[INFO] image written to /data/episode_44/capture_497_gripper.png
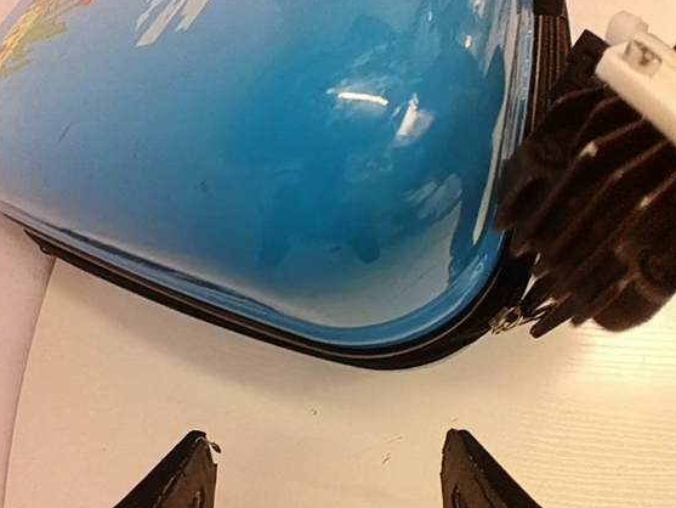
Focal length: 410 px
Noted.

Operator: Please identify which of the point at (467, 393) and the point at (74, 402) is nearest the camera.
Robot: the point at (467, 393)
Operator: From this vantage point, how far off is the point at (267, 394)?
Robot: 11.7 inches
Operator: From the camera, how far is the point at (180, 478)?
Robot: 2.7 inches
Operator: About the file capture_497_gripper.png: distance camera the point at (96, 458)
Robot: 12.6 inches
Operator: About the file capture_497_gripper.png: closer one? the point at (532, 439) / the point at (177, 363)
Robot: the point at (532, 439)
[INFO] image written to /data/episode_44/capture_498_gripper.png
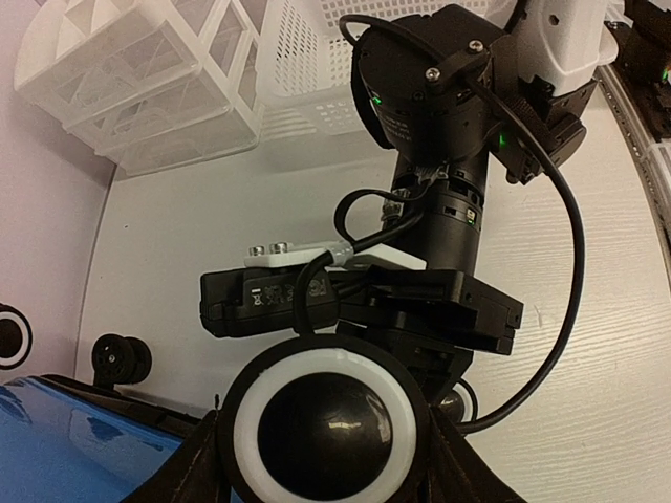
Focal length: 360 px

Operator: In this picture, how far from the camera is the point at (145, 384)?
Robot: 13.9 inches
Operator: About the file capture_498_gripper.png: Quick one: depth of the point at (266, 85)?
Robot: 12.3 inches
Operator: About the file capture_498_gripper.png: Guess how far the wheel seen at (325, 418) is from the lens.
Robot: 3.1 inches
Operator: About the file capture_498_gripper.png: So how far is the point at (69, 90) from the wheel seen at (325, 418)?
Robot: 16.4 inches
